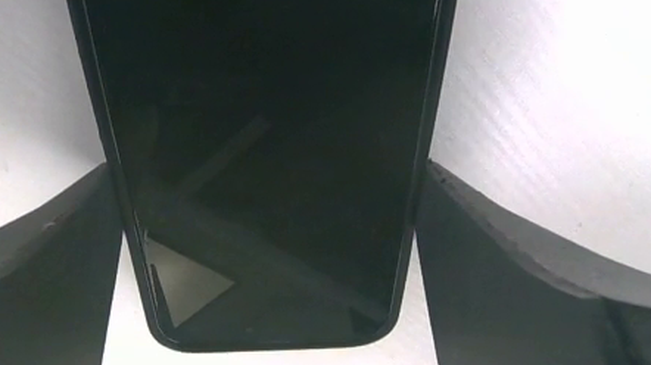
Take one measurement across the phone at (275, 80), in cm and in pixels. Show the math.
Actual size ≈ 7.6 cm
Edge pixels: (89, 86), (442, 75)
Apparent size = √((442 − 89)² + (86 − 75)²) = 353 px
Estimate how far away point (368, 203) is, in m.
0.141
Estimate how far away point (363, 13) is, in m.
0.114
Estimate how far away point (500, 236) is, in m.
0.093
